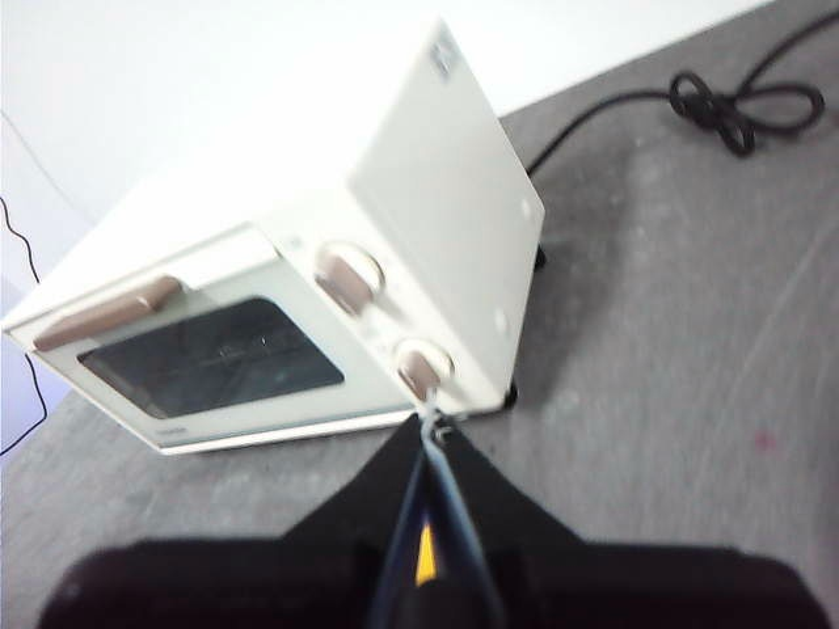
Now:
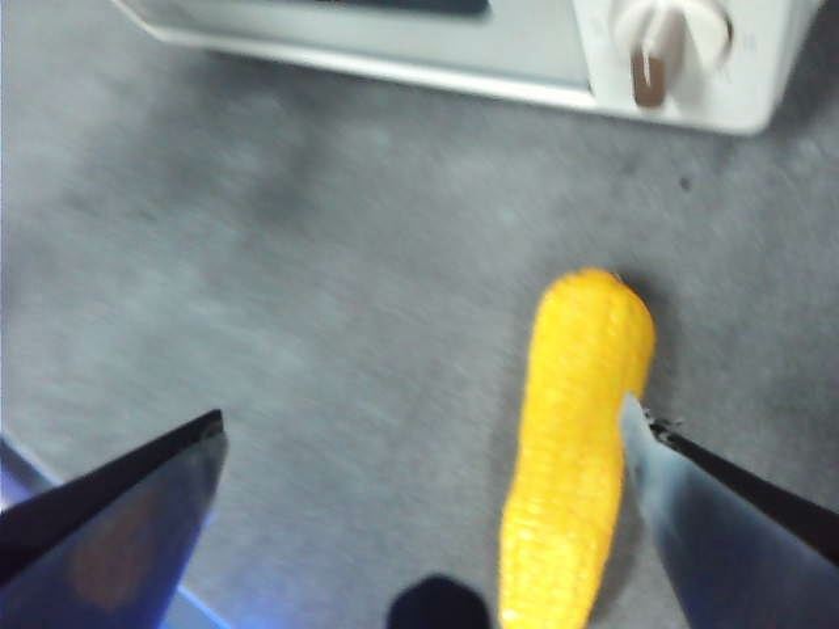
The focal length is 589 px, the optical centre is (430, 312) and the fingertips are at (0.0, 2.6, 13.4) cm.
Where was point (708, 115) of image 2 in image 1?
[471, 402]
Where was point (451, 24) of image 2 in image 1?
[330, 390]
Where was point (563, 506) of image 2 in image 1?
out of view
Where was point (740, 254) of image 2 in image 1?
[525, 480]
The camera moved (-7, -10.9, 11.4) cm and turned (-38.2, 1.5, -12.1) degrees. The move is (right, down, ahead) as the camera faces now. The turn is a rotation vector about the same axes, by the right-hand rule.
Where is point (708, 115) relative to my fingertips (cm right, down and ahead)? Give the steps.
In image 1: (471, 402)
Lens distortion: small
Corrected for the turn = (471, 402) rotated by (38.2, -1.5, 12.1) degrees = (484, -11)
Parallax in x = 484 - 708 = -224 px
Pixels from centre = 484 - 430 = 54 px
Depth = (focal length * move right - pixels from centre * move ahead) / parallax = (589 * (-7) - 54 * 11.4) / (-224) = (-4123 - 615.6) / (-224) = -4738.6 / (-224) = 21.2 cm
Right of the camera = (x - centre x) * depth / focal length = (708 - 430) * 21.2 / 589 = 10.0 cm
Down from the camera = (y - centre y) * depth / focal length = (115 - 312) * 21.2 / 589 = -7.1 cm
Offset = (right, down, depth) - fingertips = (10.0, -7.1, 21.2) - (0.0, 2.6, 13.4) = (10.0, -9.7, 7.8) cm
Between the fingers? no
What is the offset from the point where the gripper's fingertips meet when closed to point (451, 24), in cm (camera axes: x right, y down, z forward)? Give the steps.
In image 1: (330, 390)
Lens distortion: small
Corrected for the turn = (330, 390) rotated by (38.2, -1.5, 12.1) degrees = (327, -66)
Parallax in x = 327 - 451 = -124 px
Pixels from centre = 327 - 430 = -103 px
Depth = (focal length * move right - pixels from centre * move ahead) / parallax = (589 * (-7) - (-103) * 11.4) / (-124) = (-4123 - (-1174.2)) / (-124) = -2948.8 / (-124) = 23.8 cm
Right of the camera = (x - centre x) * depth / focal length = (451 - 430) * 23.8 / 589 = 0.8 cm
Down from the camera = (y - centre y) * depth / focal length = (24 - 312) * 23.8 / 589 = -11.6 cm
Offset = (right, down, depth) - fingertips = (0.8, -11.6, 23.8) - (0.0, 2.6, 13.4) = (0.8, -14.2, 10.4) cm
Between the fingers? no
